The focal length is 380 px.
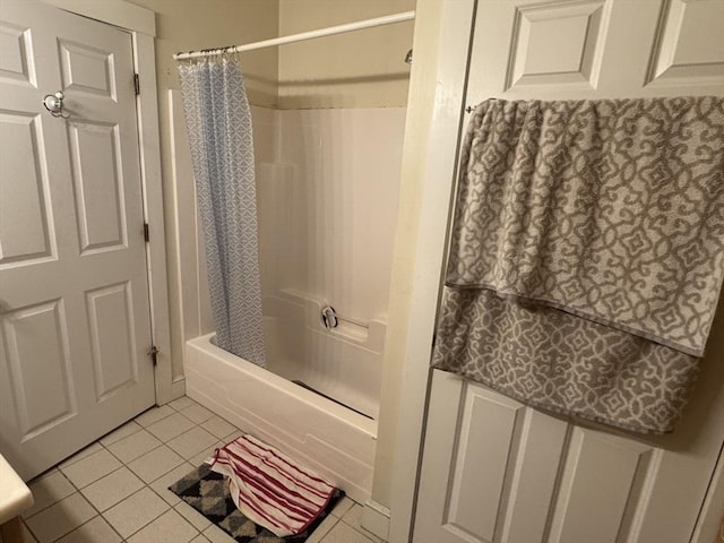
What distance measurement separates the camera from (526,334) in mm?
1034

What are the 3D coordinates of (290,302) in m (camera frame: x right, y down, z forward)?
(-0.50, 0.21, 2.65)

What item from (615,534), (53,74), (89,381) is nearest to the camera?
(615,534)

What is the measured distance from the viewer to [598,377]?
0.96 meters

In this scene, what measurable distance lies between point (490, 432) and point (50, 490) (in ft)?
6.08

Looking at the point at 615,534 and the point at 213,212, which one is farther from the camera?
the point at 213,212

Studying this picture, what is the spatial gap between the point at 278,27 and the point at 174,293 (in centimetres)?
180

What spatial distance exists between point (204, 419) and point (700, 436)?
217cm

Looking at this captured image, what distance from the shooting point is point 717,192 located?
2.60ft

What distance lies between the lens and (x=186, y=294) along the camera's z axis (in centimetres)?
219

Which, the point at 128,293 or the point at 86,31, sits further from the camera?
the point at 128,293

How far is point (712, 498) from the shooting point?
94 cm

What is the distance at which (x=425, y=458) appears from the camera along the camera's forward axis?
135 centimetres

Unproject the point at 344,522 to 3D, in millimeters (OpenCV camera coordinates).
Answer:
(-73, 1046, 1599)

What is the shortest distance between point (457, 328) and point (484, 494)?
23.2 inches

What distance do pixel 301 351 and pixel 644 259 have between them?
82.6 inches

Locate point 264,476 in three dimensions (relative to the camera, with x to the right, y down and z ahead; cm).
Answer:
(-45, 94, 176)

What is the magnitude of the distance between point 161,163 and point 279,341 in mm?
1333

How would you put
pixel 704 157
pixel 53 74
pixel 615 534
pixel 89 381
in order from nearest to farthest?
1. pixel 704 157
2. pixel 615 534
3. pixel 53 74
4. pixel 89 381

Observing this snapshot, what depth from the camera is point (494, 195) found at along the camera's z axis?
101 centimetres

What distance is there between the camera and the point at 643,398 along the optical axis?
91 centimetres

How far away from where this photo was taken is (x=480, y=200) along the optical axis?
3.34ft

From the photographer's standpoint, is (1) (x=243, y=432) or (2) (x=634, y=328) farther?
(1) (x=243, y=432)
